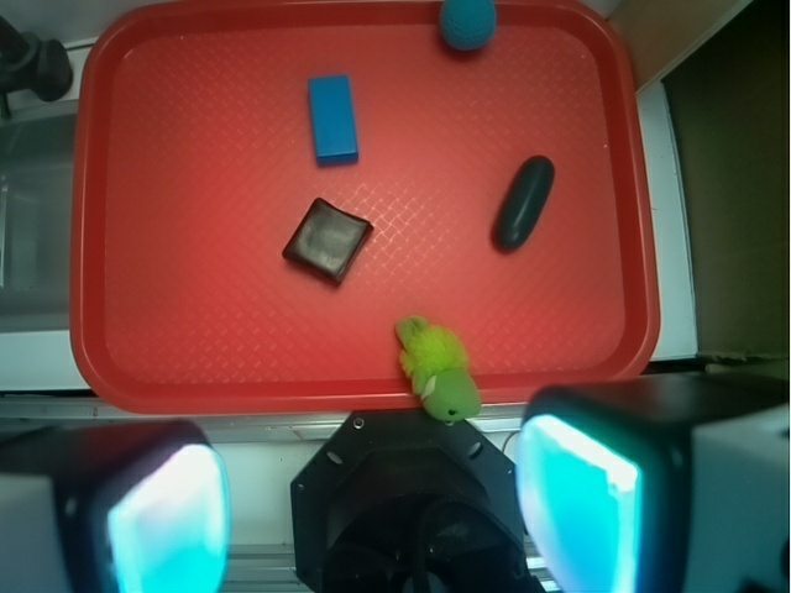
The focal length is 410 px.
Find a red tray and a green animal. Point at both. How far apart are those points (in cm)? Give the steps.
Red tray: at (113, 246), depth ~ 29.0 cm
Green animal: at (440, 371), depth ~ 25.2 cm
Offset across the image ~ 24.7 cm
Depth offset = 29.0 - 25.2 = 3.8 cm
Distance = sqrt(offset across the image**2 + depth offset**2) = sqrt(24.7**2 + 3.8**2) = 25.0 cm
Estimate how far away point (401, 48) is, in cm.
30.1
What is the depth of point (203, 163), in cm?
29.4
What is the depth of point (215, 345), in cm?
28.7
